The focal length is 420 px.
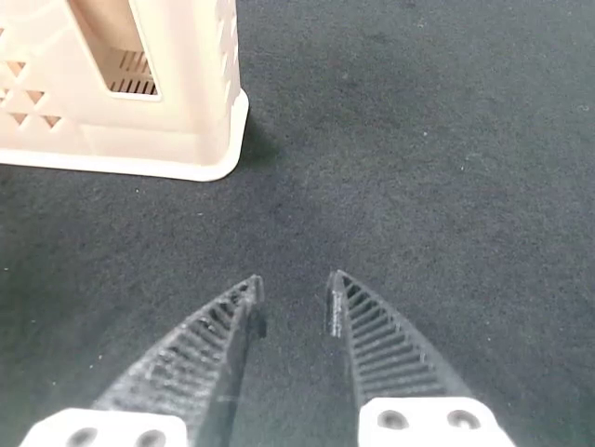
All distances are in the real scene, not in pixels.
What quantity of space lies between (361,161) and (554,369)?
139mm

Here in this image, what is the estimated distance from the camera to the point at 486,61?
0.922ft

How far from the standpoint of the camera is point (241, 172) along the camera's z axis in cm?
24.0

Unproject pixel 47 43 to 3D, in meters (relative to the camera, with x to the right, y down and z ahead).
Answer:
(-0.105, -0.074, 0.181)

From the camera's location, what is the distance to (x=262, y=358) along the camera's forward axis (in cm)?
19.6

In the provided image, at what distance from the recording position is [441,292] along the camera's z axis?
21.0cm

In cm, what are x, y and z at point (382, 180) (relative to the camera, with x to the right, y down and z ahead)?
(5.1, -2.1, 23.9)

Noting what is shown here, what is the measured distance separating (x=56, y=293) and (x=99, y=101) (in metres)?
0.097

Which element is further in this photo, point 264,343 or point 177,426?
point 264,343

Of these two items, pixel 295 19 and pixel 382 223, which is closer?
pixel 382 223

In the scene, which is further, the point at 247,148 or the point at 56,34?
the point at 247,148

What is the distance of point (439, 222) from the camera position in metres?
0.227

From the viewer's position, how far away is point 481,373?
0.634 ft

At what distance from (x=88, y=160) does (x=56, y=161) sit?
0.059 feet

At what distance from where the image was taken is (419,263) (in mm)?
217

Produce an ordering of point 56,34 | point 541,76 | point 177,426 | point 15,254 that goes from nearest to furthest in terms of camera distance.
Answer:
point 177,426
point 56,34
point 15,254
point 541,76

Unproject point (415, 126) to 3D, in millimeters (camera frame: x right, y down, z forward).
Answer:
(74, -55, 256)

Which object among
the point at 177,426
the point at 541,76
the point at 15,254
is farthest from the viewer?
the point at 541,76

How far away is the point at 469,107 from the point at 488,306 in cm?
12.6

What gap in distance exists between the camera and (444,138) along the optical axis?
9.92 inches

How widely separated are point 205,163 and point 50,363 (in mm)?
124

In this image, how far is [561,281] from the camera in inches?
8.29

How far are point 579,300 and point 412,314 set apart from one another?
0.082 meters
